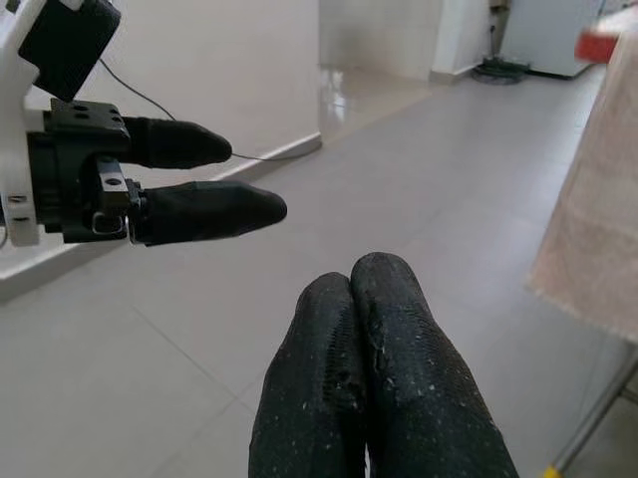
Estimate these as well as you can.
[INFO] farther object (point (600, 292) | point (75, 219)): point (600, 292)
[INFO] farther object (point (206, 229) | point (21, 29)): point (206, 229)
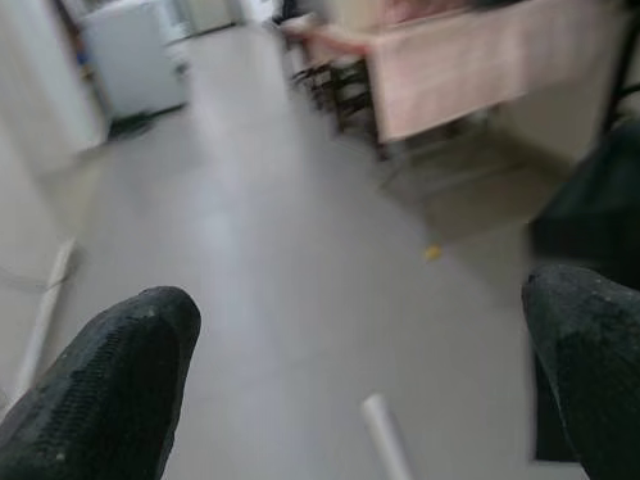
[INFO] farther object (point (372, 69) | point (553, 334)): point (372, 69)
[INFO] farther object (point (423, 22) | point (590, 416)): point (423, 22)
